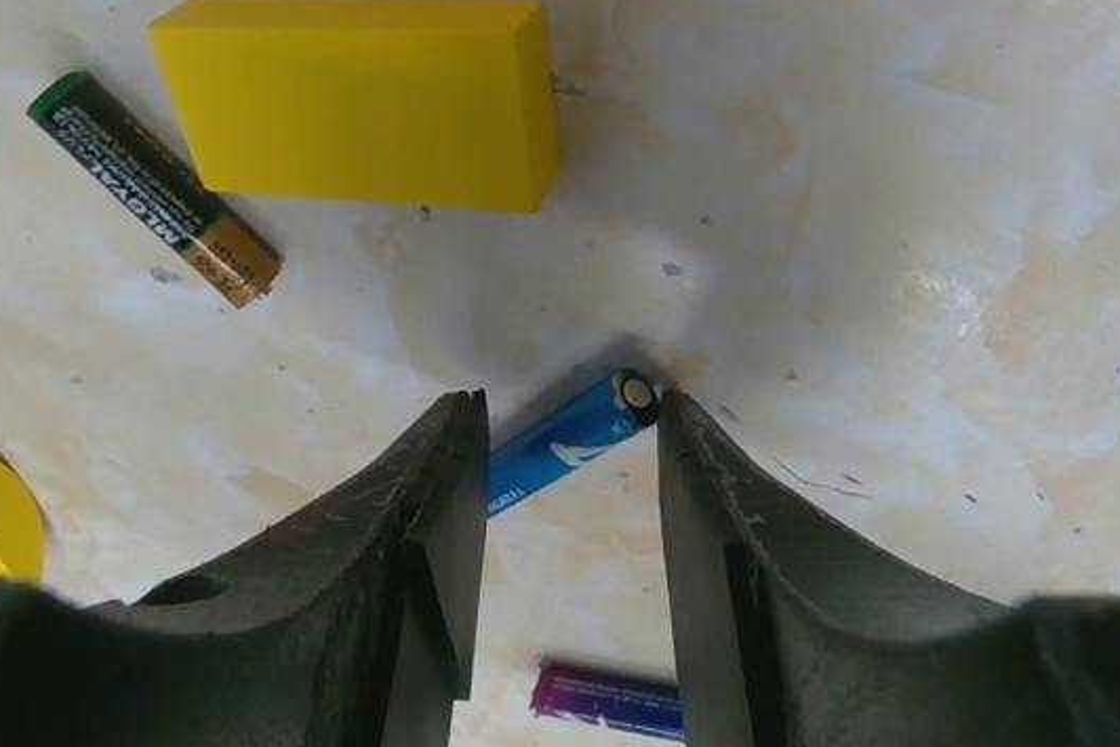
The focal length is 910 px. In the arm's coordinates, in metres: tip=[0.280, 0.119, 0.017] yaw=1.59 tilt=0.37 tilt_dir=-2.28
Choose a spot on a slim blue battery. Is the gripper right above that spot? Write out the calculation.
Slim blue battery: at (613, 409)
Going straight down, the gripper lands at: (571, 400)
Error right in the image ≈ 0.007 m
Error up in the image ≈ 0.002 m
Image right, in the arm's axes = (cos(yaw), sin(yaw)) = (cos(1.59), sin(1.59)) = (-0.019, 1.000)
Image up, in the arm's axes = (-sin(yaw), cos(yaw)) = (-1.000, -0.019)
Move = error right × image right + error up × image up = 0.007 × (-0.019, 1.000) + 0.002 × (-1.000, -0.019) = (-0.002, 0.007) m
Target = tip + move = (0.280, 0.119) + (-0.002, 0.007) = (0.278, 0.126) m
Length of the move = √((-0.002)² + 0.007²) = 0.007 m
Lined up (within 0.02 m)? 0.007 < 0.02, so yes
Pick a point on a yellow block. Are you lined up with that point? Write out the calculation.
Yellow block: at (352, 97)
Going straight down, the gripper lands at: (571, 400)
Error right in the image ≈ -0.025 m
Error up in the image ≈ 0.056 m
Image right, in the arm's axes = (cos(yaw), sin(yaw)) = (cos(1.59), sin(1.59)) = (-0.019, 1.000)
Image up, in the arm's axes = (-sin(yaw), cos(yaw)) = (-1.000, -0.019)
Move = error right × image right + error up × image up = -0.025 × (-0.019, 1.000) + 0.056 × (-1.000, -0.019) = (-0.056, -0.026) m
Target = tip + move = (0.280, 0.119) + (-0.056, -0.026) = (0.224, 0.093) m
Length of the move = √((-0.056)² + (-0.026)²) = 0.062 m
Lined up (within 0.02 m)? 0.062 ≥ 0.02, so no
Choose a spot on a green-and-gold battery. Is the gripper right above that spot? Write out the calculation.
Green-and-gold battery: at (81, 114)
Going straight down, the gripper lands at: (571, 400)
Error right in the image ≈ -0.072 m
Error up in the image ≈ 0.046 m
Image right, in the arm's axes = (cos(yaw), sin(yaw)) = (cos(1.59), sin(1.59)) = (-0.019, 1.000)
Image up, in the arm's axes = (-sin(yaw), cos(yaw)) = (-1.000, -0.019)
Move = error right × image right + error up × image up = -0.072 × (-0.019, 1.000) + 0.046 × (-1.000, -0.019) = (-0.045, -0.073) m
Target = tip + move = (0.280, 0.119) + (-0.045, -0.073) = (0.235, 0.046) m
Length of the move = √((-0.045)² + (-0.073)²) = 0.086 m
Lined up (within 0.02 m)? 0.086 ≥ 0.02, so no
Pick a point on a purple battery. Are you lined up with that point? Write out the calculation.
Purple battery: at (588, 697)
Going straight down, the gripper lands at: (571, 400)
Error right in the image ≈ 0.004 m
Error up in the image ≈ -0.086 m
Image right, in the arm's axes = (cos(yaw), sin(yaw)) = (cos(1.59), sin(1.59)) = (-0.019, 1.000)
Image up, in the arm's axes = (-sin(yaw), cos(yaw)) = (-1.000, -0.019)
Move = error right × image right + error up × image up = 0.004 × (-0.019, 1.000) + (-0.086) × (-1.000, -0.019) = (0.086, 0.006) m
Target = tip + move = (0.280, 0.119) + (0.086, 0.006) = (0.366, 0.125) m
Length of the move = √(0.086² + 0.006²) = 0.086 m
Lined up (within 0.02 m)? 0.086 ≥ 0.02, so no
